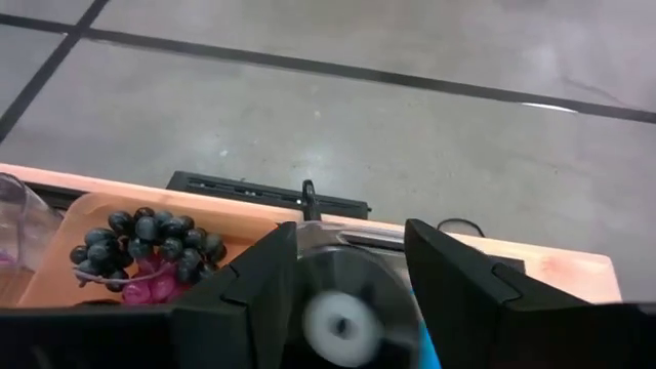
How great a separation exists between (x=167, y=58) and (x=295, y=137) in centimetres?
78.3

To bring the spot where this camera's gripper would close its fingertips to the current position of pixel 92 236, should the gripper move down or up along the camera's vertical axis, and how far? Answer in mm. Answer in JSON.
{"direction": "down", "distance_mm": 26}

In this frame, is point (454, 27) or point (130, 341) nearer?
point (130, 341)

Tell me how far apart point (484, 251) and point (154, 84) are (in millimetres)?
1621

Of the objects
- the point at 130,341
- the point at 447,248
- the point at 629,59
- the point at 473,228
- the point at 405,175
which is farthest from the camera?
the point at 629,59

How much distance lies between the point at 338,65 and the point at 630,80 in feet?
4.943

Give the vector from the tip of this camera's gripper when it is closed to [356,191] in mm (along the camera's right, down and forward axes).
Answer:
(109, 18, 1229)

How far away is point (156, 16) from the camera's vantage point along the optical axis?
1.752 m

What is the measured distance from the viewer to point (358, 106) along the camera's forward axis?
1.543m

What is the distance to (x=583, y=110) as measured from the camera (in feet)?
5.228

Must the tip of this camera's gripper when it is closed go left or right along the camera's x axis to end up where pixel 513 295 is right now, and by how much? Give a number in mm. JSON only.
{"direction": "right", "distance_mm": 24}

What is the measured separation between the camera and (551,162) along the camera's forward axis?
4.743 feet

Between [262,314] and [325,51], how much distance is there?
69.63 inches

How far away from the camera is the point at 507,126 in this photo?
1.528m

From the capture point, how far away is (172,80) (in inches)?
61.30

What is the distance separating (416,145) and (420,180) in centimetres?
17.7

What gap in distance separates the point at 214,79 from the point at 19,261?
56.86 inches

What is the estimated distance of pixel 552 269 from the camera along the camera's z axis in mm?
349

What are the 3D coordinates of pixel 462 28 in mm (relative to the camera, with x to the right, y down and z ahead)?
(752, -848, 1823)

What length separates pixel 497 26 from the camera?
184.5 cm

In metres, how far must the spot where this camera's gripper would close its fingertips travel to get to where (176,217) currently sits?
0.214

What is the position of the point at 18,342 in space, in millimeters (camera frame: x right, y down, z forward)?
(-31, 16, 34)

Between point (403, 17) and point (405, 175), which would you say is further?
point (403, 17)

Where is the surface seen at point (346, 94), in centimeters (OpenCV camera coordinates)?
(9.7, -41.1, 157.0)

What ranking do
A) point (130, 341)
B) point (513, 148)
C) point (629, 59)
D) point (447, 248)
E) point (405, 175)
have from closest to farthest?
1. point (130, 341)
2. point (447, 248)
3. point (405, 175)
4. point (513, 148)
5. point (629, 59)

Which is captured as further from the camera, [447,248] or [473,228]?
[473,228]

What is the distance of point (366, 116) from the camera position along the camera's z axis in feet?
4.977
